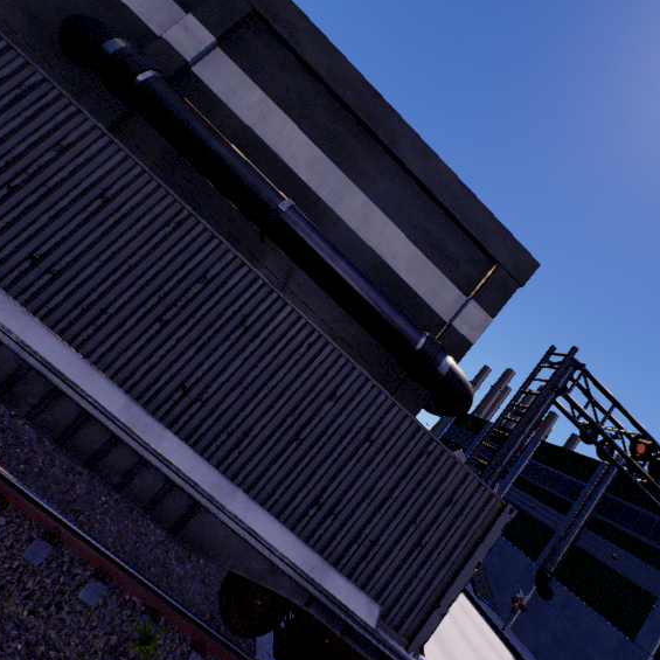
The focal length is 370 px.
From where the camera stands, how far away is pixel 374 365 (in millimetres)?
10660

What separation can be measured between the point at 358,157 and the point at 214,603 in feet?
35.2

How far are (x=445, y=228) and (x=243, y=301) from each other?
797 cm

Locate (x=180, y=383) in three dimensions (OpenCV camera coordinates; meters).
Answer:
(-2.04, 0.72, 5.23)

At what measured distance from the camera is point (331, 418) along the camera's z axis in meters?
5.61

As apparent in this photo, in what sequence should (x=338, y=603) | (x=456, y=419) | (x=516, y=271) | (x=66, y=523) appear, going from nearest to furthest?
(x=66, y=523) < (x=338, y=603) < (x=516, y=271) < (x=456, y=419)

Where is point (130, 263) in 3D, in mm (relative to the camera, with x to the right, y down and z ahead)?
(-2691, -916, 5117)

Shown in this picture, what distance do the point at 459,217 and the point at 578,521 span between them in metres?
29.0

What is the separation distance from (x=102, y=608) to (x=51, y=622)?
1.87 feet

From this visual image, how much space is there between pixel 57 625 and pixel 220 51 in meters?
12.2

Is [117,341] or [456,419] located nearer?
[117,341]

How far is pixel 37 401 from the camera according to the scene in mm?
4829

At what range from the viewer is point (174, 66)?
9607 millimetres

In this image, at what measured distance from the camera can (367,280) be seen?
9.25 metres

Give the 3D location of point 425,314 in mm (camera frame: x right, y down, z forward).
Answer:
(2858, -479, 10983)

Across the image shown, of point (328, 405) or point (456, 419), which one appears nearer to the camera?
point (328, 405)

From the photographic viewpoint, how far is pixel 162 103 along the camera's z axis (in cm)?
831

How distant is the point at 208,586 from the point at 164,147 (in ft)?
32.3

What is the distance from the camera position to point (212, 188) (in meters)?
9.93

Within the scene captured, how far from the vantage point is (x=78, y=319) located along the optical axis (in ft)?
16.5

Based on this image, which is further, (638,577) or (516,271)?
(638,577)

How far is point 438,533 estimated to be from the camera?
589cm

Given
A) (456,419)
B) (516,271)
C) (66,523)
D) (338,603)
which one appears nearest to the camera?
(66,523)
